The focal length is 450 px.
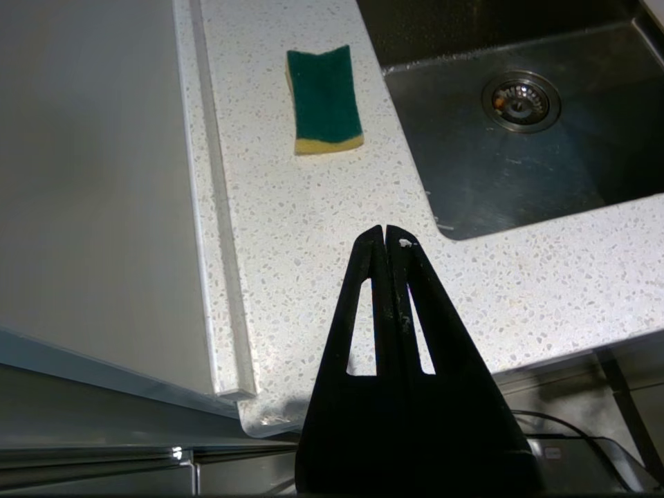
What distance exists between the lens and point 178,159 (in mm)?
309

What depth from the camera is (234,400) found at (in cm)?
27.6

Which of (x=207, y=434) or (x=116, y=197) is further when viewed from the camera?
(x=207, y=434)

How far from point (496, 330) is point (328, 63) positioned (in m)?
0.268

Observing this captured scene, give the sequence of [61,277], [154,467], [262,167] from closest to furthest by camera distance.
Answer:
[61,277] → [154,467] → [262,167]

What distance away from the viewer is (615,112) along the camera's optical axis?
64.5 centimetres

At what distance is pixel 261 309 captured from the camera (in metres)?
0.325

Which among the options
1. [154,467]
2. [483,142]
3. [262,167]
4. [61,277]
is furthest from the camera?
[483,142]

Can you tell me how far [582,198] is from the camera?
0.588 metres

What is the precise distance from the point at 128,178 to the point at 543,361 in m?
0.277

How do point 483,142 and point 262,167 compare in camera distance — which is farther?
point 483,142

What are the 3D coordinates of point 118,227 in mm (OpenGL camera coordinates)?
(-96, 9, -205)

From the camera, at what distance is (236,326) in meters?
0.287

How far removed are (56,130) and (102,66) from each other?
0.245ft

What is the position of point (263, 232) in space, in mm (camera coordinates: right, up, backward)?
(-53, 12, -352)

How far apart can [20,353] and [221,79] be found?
341mm

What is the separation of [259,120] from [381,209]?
0.141 metres

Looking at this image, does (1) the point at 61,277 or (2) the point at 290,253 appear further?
(2) the point at 290,253

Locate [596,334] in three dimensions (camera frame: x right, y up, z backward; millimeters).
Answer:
(181, -59, -297)

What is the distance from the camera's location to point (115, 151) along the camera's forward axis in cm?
22.2

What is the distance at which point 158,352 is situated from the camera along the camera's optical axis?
0.210 meters

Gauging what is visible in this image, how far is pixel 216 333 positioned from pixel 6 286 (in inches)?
5.80

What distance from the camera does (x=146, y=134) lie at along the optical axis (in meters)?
0.268
